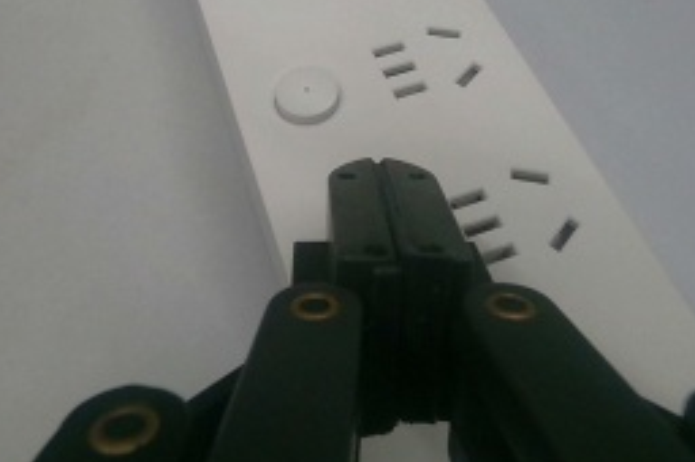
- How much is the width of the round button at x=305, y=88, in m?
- 0.014 m.
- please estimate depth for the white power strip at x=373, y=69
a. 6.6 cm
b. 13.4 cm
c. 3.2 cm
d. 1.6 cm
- b
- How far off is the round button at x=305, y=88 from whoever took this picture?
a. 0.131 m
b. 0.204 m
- a
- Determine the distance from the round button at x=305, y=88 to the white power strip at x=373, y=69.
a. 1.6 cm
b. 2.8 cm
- a
